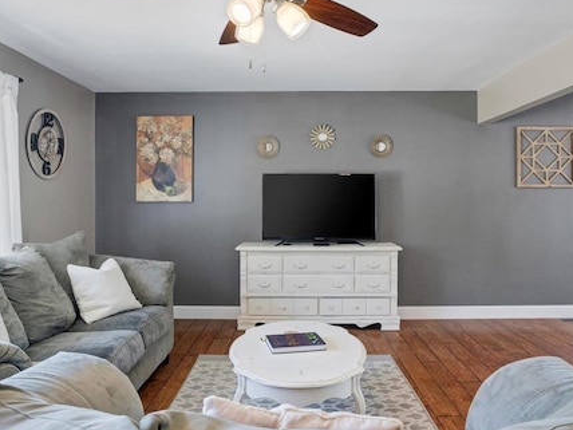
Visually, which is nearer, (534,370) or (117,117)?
(534,370)

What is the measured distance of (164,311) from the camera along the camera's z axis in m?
3.25

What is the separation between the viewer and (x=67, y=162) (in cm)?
424

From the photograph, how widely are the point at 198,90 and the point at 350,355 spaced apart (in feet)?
11.0

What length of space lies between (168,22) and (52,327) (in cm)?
205

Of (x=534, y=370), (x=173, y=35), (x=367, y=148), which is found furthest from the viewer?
(x=367, y=148)

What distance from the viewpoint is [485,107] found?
4.35 metres

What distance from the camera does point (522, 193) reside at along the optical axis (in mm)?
4593

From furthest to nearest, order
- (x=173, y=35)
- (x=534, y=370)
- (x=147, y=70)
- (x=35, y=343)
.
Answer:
(x=147, y=70) > (x=173, y=35) > (x=35, y=343) > (x=534, y=370)

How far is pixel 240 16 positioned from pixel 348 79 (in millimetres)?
2626

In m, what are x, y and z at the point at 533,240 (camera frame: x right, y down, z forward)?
(2.69, 0.27, 4.61)

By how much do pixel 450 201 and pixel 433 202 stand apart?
19 cm

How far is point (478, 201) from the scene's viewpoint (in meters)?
4.61

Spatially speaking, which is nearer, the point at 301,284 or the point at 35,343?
the point at 35,343

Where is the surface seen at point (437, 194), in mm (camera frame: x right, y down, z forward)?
(1647, -223, 4629)

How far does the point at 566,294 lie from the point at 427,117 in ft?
8.03

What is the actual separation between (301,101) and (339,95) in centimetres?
41

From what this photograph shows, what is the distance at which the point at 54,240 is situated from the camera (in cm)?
402

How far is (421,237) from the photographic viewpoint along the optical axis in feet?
15.2

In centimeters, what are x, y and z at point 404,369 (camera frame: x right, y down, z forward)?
(91, 118, 331)

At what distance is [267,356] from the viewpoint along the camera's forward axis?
235 cm

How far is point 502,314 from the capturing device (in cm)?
463
